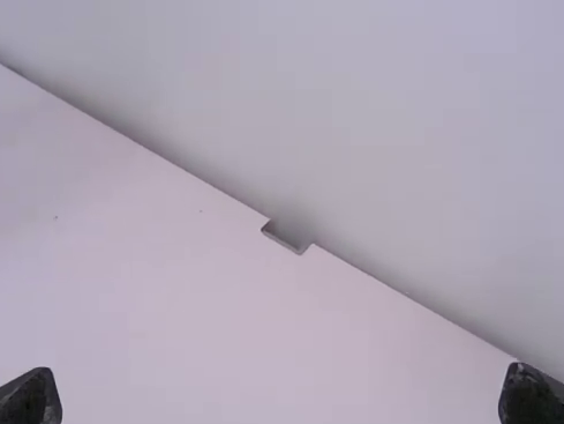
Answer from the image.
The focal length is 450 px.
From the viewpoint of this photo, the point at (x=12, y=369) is 39.5 cm away.
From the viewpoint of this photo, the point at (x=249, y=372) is 44.1 cm away.
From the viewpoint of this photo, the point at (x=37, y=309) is 44.4 cm away.
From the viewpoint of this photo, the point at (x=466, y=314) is 55.2 cm away.
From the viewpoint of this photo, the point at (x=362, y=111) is 49.7 cm away.
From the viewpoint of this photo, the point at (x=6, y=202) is 53.8 cm away.
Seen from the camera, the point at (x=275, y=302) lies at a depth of 51.3 cm.
